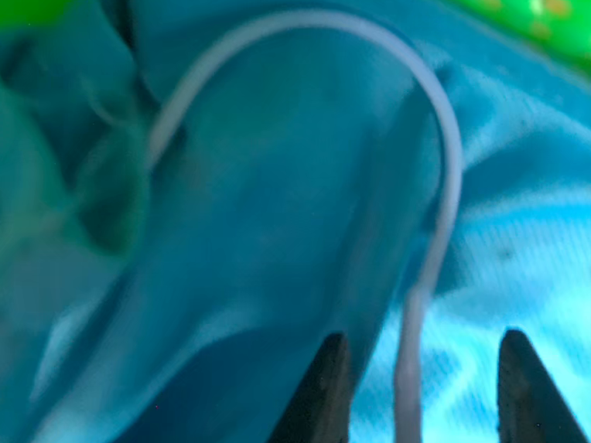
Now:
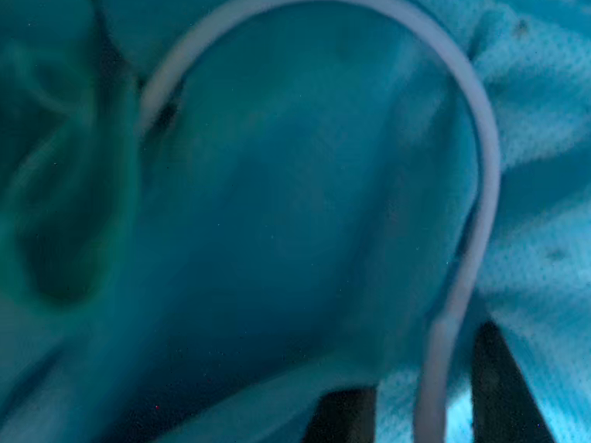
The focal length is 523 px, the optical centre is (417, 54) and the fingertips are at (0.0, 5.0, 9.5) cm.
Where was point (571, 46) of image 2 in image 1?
[497, 84]
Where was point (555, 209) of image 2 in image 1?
[499, 196]
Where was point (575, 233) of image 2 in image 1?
[519, 225]
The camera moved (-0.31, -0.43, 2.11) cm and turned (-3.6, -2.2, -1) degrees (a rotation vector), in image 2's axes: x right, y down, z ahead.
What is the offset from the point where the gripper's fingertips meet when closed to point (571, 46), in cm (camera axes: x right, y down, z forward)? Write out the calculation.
Match in image 1: (497, 84)
Lens distortion: small
Without the rotation = (497, 84) rotated by (3.6, 2.2, 1) degrees = (517, 53)
Parallax in x = 517 - 571 = -54 px
Pixels from centre = 517 - 417 = 100 px
Depth = (focal length * move right - pixels from centre * move ahead) / parallax = (523 * (-0.31) - 100 * 2.11) / (-54) = (-162.13 - 211) / (-54) = -373.13 / (-54) = 6.9 cm
Right of the camera = (x - centre x) * depth / focal length = (571 - 417) * 6.9 / 523 = 2.0 cm
Down from the camera = (y - centre y) * depth / focal length = (46 - 54) * 6.9 / 523 = -0.1 cm
From the fingertips = (right, down, depth) - fingertips = (2.0, -0.1, 6.9) - (0.0, 5.0, 9.5) = (2.0, -5.1, -2.6) cm
Between the fingers? no
